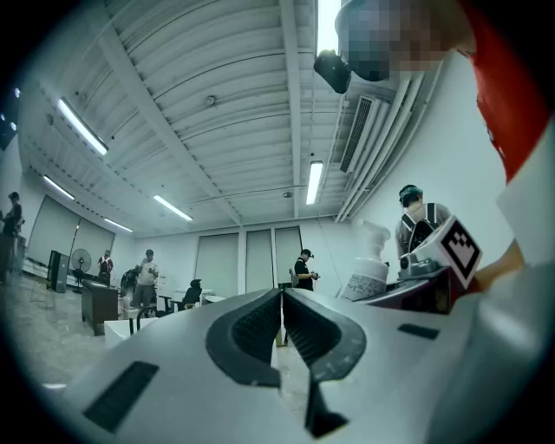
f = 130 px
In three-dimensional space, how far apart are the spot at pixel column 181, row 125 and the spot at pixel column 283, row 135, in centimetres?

147.0

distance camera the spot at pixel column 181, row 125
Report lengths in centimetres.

132.2

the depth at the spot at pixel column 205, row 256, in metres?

3.848

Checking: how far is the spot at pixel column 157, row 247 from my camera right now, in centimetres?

402.6

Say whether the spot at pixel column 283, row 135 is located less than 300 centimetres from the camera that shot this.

Yes

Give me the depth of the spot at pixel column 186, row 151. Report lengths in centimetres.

167.1

